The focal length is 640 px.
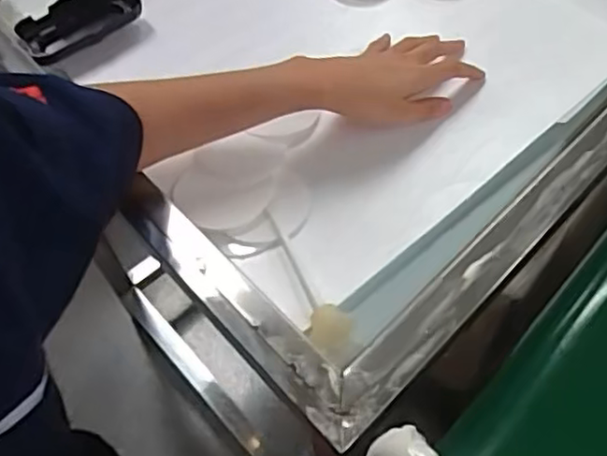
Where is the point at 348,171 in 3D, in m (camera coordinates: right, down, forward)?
(0.040, -0.049, 0.540)

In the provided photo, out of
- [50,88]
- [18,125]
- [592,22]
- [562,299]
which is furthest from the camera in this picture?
[592,22]

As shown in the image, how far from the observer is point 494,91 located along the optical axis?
57.9cm

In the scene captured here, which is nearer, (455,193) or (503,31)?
(455,193)

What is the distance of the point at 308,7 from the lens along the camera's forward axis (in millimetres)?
647

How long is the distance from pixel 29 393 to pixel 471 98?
415mm

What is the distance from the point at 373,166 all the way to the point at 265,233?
0.110 m

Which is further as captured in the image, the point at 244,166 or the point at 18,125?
the point at 244,166

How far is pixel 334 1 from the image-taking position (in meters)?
0.649

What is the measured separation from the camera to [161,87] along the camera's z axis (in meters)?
0.496

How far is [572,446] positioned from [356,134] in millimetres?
367

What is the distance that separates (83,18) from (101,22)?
1.6 cm

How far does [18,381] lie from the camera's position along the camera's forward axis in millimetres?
321

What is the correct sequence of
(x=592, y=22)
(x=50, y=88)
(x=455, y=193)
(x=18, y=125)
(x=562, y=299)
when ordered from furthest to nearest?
1. (x=592, y=22)
2. (x=455, y=193)
3. (x=562, y=299)
4. (x=50, y=88)
5. (x=18, y=125)

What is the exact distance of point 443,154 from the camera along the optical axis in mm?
537

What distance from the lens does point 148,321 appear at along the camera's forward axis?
45.01 inches

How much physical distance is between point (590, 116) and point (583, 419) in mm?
294

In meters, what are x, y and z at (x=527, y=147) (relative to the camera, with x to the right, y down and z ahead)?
(0.193, -0.069, 0.524)

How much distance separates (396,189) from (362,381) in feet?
0.583

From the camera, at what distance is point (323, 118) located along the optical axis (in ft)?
1.810

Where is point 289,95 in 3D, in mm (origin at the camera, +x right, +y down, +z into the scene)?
(-10, -104, 496)

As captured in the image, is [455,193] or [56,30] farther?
[56,30]

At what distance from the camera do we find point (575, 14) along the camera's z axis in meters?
0.603
